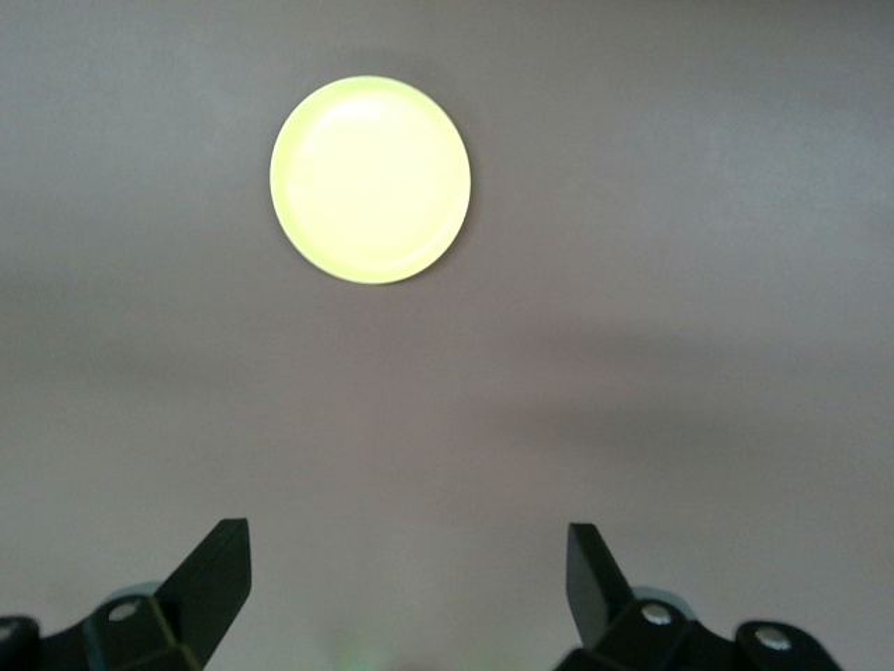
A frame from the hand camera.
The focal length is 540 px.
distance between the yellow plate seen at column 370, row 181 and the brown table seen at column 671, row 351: 13.7 in.
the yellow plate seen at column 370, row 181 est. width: 7.4 in.
